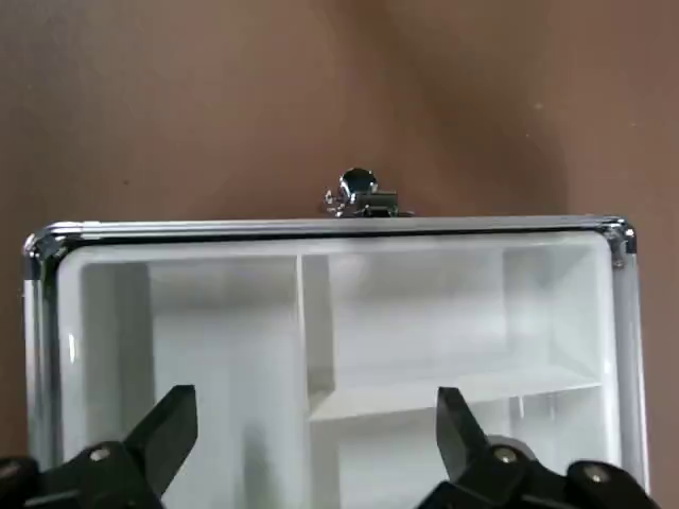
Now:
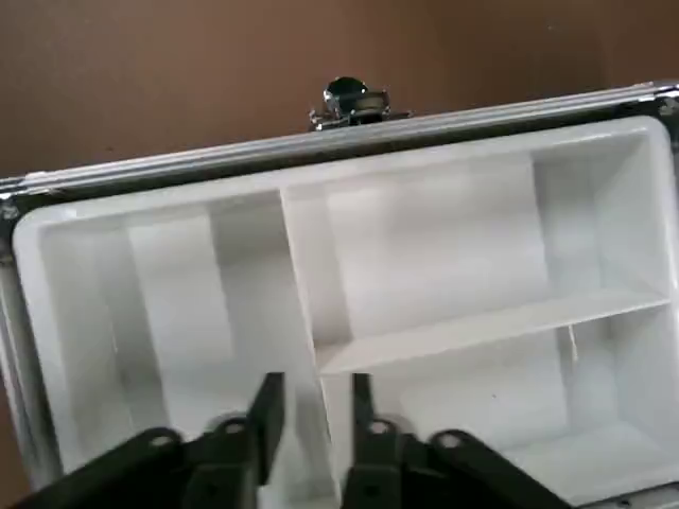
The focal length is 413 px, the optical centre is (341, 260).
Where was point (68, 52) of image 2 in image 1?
[104, 92]
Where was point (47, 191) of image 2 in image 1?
[98, 238]
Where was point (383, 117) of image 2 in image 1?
[391, 213]
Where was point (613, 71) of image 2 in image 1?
[574, 181]
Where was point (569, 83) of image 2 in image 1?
[537, 185]
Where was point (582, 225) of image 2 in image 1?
[538, 315]
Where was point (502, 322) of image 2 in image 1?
[464, 392]
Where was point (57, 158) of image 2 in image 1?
[76, 185]
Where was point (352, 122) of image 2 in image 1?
[365, 214]
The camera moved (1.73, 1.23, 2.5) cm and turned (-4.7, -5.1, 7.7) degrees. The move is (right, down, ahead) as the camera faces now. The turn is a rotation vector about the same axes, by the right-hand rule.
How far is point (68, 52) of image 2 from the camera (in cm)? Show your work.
Same point in image 1: (104, 92)
Lens distortion: small
Corrected for the turn = (104, 92) rotated by (4.7, 5.1, -7.7) degrees = (122, 91)
Shift in x = 122 - 68 = 54 px
Pixels from centre = 122 - 341 = -219 px
Depth = (focal length * move right - pixels from centre * move ahead) / shift = (413 * 1.73 - (-219) * 2.5) / 54 = (714.49 - (-547.5)) / 54 = 1261.99 / 54 = 23.4 cm
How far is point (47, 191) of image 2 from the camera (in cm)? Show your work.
Same point in image 1: (98, 238)
Lens distortion: small
Corrected for the turn = (98, 238) rotated by (4.7, 5.1, -7.7) degrees = (141, 235)
Shift in x = 141 - 47 = 94 px
Pixels from centre = 141 - 341 = -200 px
Depth = (focal length * move right - pixels from centre * move ahead) / shift = (413 * 1.73 - (-200) * 2.5) / 94 = (714.49 - (-500)) / 94 = 1214.49 / 94 = 12.9 cm
